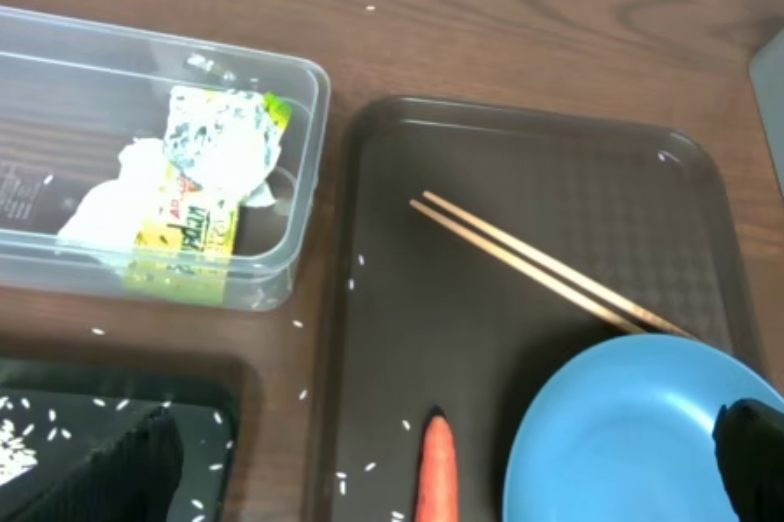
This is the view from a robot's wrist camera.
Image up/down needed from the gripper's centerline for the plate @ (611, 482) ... down
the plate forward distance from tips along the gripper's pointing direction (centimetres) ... 17.1
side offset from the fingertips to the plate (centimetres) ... 9.8 to the right
